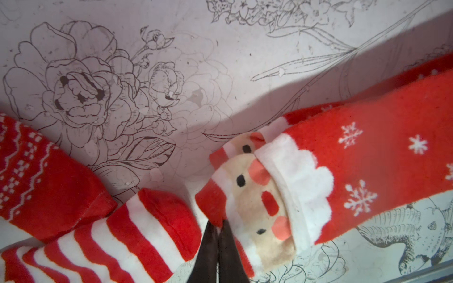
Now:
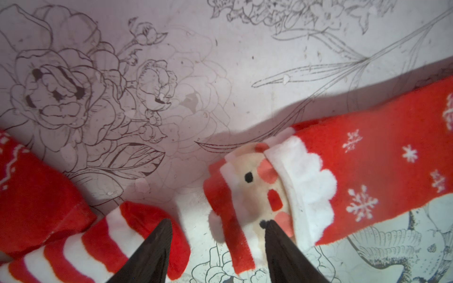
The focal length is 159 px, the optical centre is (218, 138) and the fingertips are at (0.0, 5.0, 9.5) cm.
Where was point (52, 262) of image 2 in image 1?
[82, 244]
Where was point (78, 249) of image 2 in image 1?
[104, 231]
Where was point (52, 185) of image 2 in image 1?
[78, 177]
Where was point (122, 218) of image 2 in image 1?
[140, 203]
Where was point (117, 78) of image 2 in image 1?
[132, 80]
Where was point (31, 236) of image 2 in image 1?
[62, 222]
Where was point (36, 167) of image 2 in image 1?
[64, 162]
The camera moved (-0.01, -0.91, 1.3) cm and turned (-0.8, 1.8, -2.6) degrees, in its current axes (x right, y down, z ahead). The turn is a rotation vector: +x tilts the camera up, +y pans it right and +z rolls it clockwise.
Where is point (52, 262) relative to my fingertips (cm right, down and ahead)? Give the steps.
Same point in image 1: (82, 244)
Lens distortion: small
With the camera's turn undone = (82, 244) rotated by (0.8, -1.8, 2.6) degrees = (70, 237)
Parallax in y = 237 - 262 = -25 px
Pixels from centre = 237 - 138 = 99 px
Depth = (focal length * move down - pixels from centre * move ahead) / parallax = (159 * (-0.91) - 99 * 1.3) / (-25) = (-144.69 - 128.7) / (-25) = -273.39 / (-25) = 10.9 cm
Right of the camera ~ -11.4 cm
Down from the camera ~ 8.0 cm
From the fingertips = (right, down, depth) - fingertips = (-11.4, 8.0, 10.9) - (0.0, 5.0, 9.5) = (-11.4, 3.0, 1.4) cm
Between the fingers? no
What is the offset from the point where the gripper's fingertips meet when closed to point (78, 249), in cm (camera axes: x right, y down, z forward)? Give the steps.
Same point in image 1: (104, 231)
Lens distortion: small
With the camera's turn undone = (104, 231) rotated by (0.8, -1.8, 2.6) degrees = (93, 225)
Parallax in y = 225 - 249 = -24 px
Pixels from centre = 225 - 138 = 87 px
Depth = (focal length * move down - pixels from centre * move ahead) / parallax = (159 * (-0.91) - 87 * 1.3) / (-24) = (-144.69 - 113.1) / (-24) = -257.79 / (-24) = 10.7 cm
Right of the camera ~ -9.4 cm
Down from the camera ~ 7.0 cm
From the fingertips = (right, down, depth) - fingertips = (-9.4, 7.0, 10.7) - (0.0, 5.0, 9.5) = (-9.4, 2.0, 1.2) cm
Between the fingers? no
